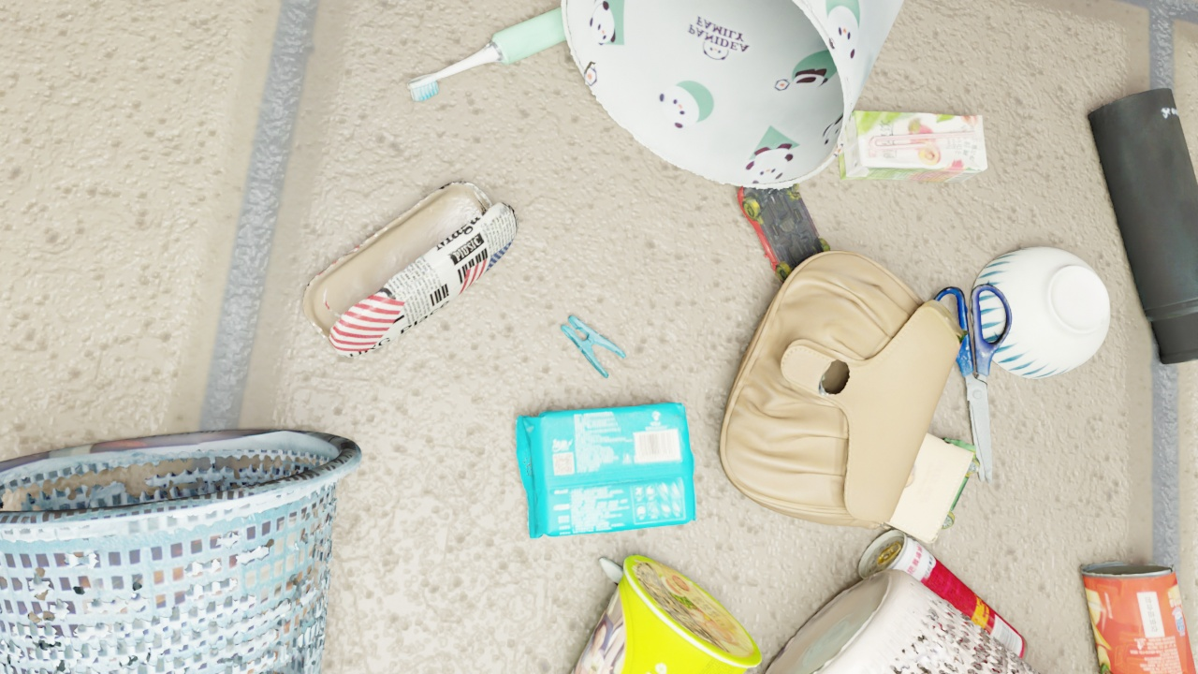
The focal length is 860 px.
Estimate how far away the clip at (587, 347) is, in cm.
67.3
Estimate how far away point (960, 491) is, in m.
0.69
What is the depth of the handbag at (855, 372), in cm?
65.0
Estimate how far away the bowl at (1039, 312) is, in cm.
74.1
